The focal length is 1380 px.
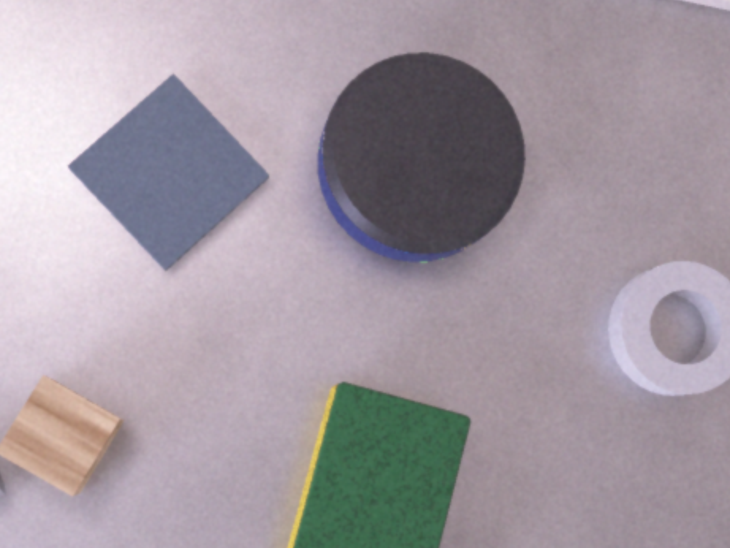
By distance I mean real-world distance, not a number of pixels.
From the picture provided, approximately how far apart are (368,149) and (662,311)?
0.153 m

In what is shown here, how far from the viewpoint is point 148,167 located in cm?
57.7

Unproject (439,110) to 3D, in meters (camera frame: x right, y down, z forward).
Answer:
(0.031, -0.068, 0.567)

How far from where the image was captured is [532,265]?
1.967 ft

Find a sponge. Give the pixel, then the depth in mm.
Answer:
(374, 504), 546 mm

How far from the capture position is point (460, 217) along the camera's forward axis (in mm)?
562

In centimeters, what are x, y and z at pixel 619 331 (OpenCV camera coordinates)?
(10.9, 2.5, 58.4)

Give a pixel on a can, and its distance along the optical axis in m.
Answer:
(420, 157), 0.563 m

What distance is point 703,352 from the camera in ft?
1.961

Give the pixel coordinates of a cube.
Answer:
(59, 436)

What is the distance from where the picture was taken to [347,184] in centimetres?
55.8

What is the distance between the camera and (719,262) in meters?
0.610

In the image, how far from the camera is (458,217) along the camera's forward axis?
1.844 ft

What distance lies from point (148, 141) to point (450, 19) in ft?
0.473

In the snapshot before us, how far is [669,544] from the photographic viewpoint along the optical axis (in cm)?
59.2

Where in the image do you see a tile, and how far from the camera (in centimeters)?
[168,171], 57.8 centimeters
